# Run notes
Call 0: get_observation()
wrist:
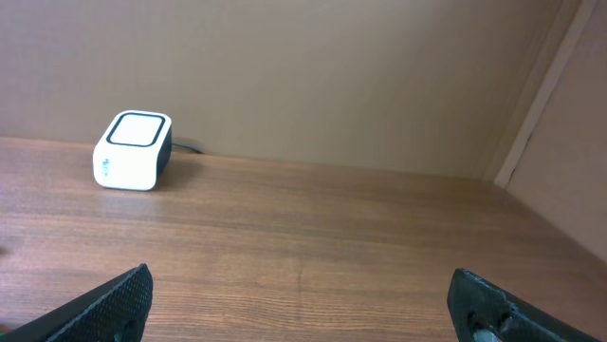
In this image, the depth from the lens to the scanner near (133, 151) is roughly 45 cm.
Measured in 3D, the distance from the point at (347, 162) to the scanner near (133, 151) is 41 cm.
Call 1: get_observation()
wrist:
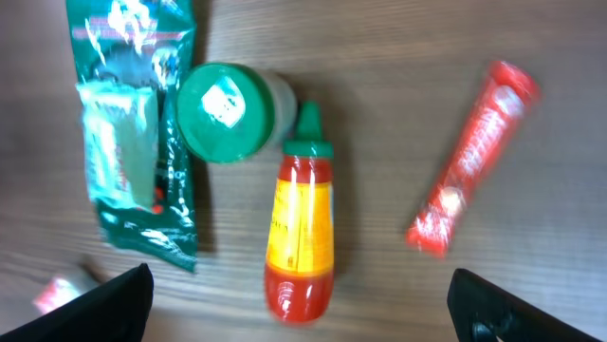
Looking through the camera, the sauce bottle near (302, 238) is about 23 cm away.
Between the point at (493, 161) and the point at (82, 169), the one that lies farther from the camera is the point at (82, 169).
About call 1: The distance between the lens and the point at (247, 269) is 33 cm.
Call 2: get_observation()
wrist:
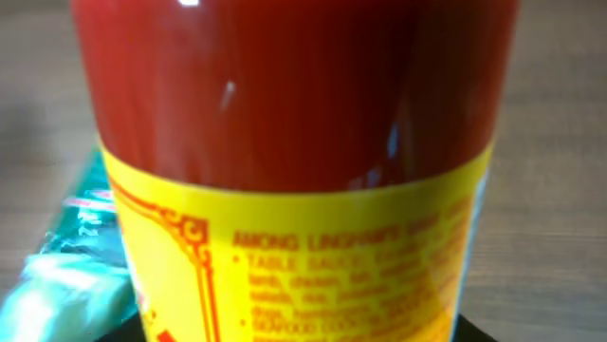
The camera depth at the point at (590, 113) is 25 cm.
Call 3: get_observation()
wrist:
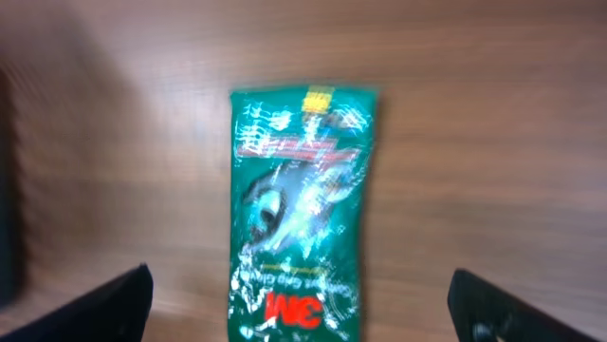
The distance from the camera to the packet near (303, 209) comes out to 29 cm.
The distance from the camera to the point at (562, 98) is 25 cm.
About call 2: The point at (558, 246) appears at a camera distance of 20 cm.
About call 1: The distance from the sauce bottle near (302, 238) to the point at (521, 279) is 19 cm.
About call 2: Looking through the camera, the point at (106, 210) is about 25 cm away.
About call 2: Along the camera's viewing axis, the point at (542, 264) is 20 cm out.
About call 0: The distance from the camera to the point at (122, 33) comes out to 52 cm.
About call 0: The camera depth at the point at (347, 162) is 66 cm.
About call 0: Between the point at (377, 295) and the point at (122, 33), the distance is 57 cm.
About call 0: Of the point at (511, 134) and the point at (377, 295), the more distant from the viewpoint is the point at (511, 134).
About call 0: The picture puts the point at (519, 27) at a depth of 57 cm.
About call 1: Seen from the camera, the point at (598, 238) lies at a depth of 24 cm.
